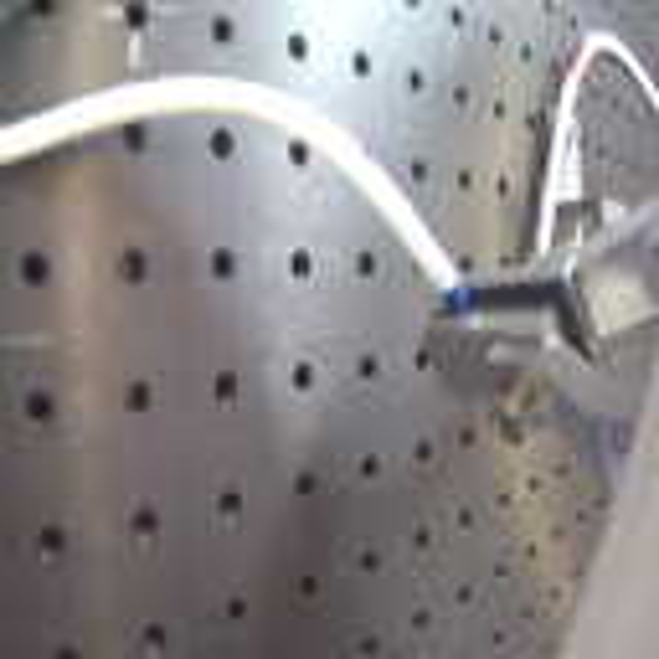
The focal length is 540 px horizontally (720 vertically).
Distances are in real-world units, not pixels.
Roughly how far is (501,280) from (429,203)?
68 millimetres

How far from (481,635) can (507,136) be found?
0.530 feet

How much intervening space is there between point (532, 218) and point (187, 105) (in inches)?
6.56

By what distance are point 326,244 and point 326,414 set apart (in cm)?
3.8

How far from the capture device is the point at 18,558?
110 millimetres

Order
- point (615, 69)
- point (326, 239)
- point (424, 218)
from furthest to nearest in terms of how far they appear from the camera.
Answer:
1. point (615, 69)
2. point (424, 218)
3. point (326, 239)

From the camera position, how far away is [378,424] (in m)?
0.176

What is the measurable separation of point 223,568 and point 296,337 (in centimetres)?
5.4

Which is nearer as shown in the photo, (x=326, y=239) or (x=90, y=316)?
(x=90, y=316)

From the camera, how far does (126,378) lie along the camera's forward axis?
0.415 ft

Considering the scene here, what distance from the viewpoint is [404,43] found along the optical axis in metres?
0.179

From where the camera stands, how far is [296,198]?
15.5 centimetres

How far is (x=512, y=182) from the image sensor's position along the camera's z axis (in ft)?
0.712

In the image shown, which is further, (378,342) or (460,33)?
(460,33)

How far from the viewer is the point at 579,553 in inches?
10.49

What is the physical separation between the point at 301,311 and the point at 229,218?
1.18 inches

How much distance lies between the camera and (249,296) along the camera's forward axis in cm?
14.7

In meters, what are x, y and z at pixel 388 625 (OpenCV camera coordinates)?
(0.019, 0.078, 0.182)

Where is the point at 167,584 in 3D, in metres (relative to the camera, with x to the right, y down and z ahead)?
(-0.044, 0.050, 0.133)

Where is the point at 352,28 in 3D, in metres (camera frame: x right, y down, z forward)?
(0.006, -0.074, 0.165)

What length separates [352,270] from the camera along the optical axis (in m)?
0.168

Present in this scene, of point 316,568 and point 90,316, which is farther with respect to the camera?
point 316,568

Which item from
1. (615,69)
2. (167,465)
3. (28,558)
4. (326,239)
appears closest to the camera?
(28,558)
